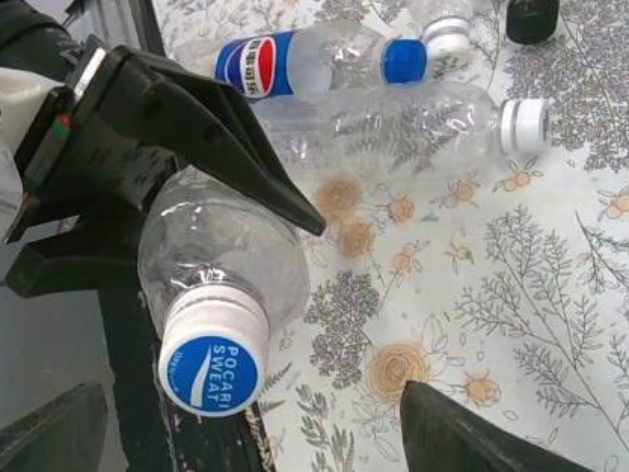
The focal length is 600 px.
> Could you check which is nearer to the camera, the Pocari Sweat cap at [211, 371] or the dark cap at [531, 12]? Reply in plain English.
When the Pocari Sweat cap at [211, 371] and the dark cap at [531, 12] are compared by distance to the camera, the closer is the Pocari Sweat cap.
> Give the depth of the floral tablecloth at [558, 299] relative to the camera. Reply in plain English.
The floral tablecloth sits 340 millimeters from the camera.
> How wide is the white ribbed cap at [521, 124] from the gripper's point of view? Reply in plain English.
In reality, the white ribbed cap at [521, 124] is 29 millimeters wide.
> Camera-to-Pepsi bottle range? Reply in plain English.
The Pepsi bottle is at a depth of 449 millimeters.
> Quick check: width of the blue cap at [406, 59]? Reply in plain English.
The span of the blue cap at [406, 59] from edge to edge is 31 millimeters.
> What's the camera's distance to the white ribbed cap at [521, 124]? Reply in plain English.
From the lens, the white ribbed cap at [521, 124] is about 334 millimeters away.
